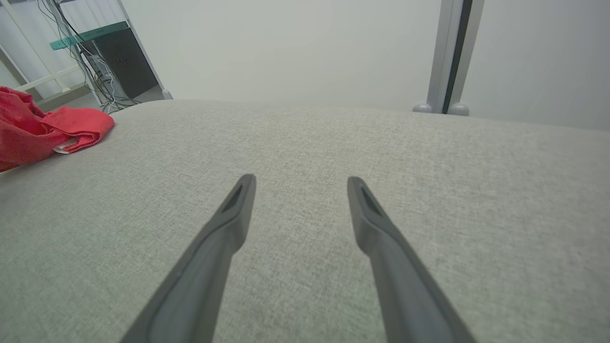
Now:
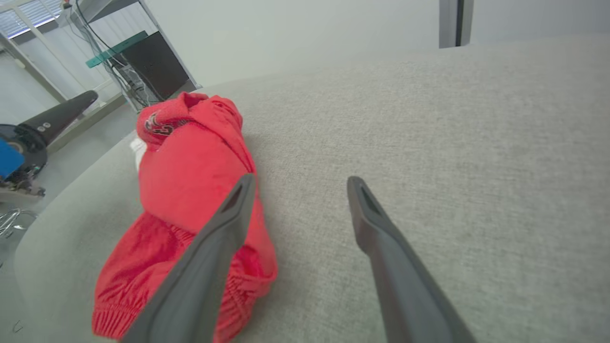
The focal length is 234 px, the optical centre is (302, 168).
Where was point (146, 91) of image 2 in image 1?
[113, 85]
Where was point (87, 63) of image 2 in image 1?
[52, 44]
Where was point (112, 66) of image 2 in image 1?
[81, 53]
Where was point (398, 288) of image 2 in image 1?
on the gripper
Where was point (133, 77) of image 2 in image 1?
[102, 68]
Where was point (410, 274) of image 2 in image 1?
on the gripper
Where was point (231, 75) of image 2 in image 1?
[204, 89]
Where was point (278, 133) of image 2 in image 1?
[198, 217]
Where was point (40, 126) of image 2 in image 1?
out of view
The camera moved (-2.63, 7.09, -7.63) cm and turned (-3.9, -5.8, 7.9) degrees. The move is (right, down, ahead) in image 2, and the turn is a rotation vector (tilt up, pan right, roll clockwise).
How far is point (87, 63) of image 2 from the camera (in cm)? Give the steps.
Same point in image 1: (52, 44)
Lens distortion: too large to triangulate
Depth ≈ 141.1 cm
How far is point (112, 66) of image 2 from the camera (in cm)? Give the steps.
Same point in image 1: (81, 53)
Lens distortion: too large to triangulate
Depth ≈ 154.5 cm
